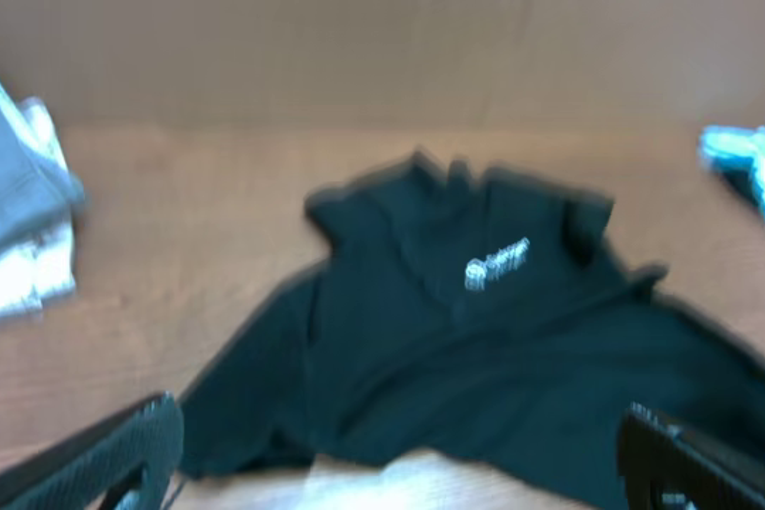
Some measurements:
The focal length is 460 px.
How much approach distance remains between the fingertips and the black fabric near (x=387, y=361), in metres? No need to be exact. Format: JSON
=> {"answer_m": 0.26}
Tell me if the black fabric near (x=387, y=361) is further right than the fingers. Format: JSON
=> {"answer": false}
